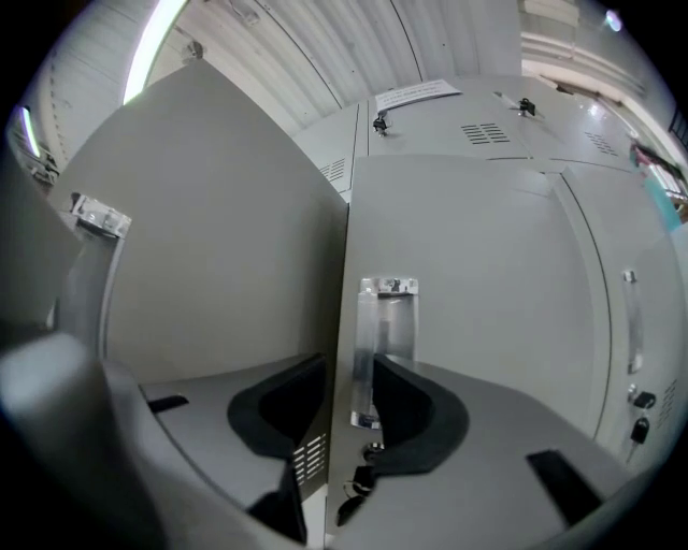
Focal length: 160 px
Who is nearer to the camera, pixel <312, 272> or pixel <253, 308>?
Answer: Pixel <253, 308>
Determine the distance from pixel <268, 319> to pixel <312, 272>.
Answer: ~2.6 inches
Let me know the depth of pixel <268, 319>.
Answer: ~4.4 inches
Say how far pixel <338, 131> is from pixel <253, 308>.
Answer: ~18.3 inches
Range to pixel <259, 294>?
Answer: ~4.2 inches
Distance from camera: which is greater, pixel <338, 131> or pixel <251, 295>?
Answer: Pixel <338, 131>
